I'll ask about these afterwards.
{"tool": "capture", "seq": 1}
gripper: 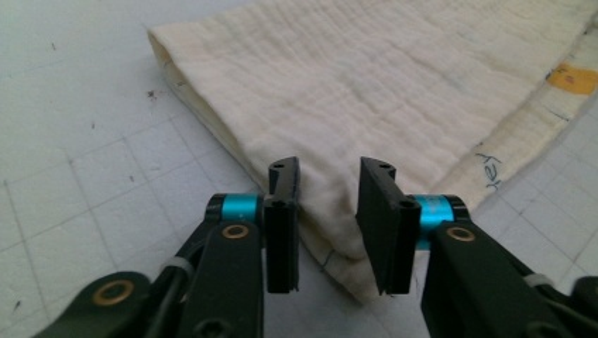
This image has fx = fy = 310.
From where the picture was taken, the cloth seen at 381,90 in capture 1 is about 16.1 centimetres away.
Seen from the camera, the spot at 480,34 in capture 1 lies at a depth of 20.4 centimetres.
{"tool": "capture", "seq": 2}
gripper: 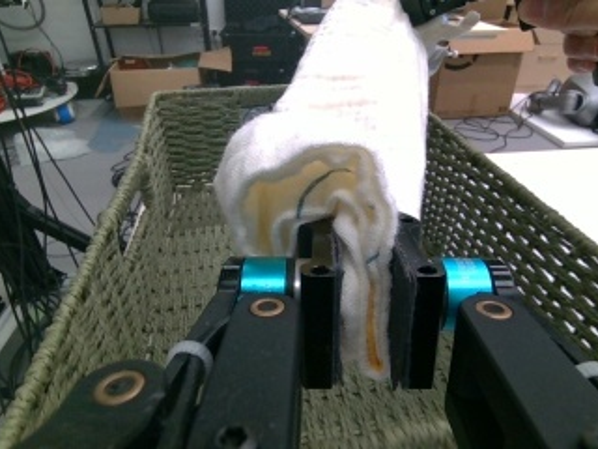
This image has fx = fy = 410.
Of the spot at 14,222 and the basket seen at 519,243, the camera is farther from the spot at 14,222.
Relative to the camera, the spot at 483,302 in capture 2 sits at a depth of 7.0 centimetres.
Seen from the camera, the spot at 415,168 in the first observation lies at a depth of 13.5 centimetres.
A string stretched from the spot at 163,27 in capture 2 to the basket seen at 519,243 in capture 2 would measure 302.9 centimetres.
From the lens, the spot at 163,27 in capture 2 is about 275.9 centimetres away.
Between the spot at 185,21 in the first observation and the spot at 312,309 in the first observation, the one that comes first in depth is the spot at 312,309 in the first observation.
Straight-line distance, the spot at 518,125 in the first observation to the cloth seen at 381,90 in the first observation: 7.5 centimetres.
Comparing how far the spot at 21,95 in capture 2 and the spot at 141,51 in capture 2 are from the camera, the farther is the spot at 141,51 in capture 2.
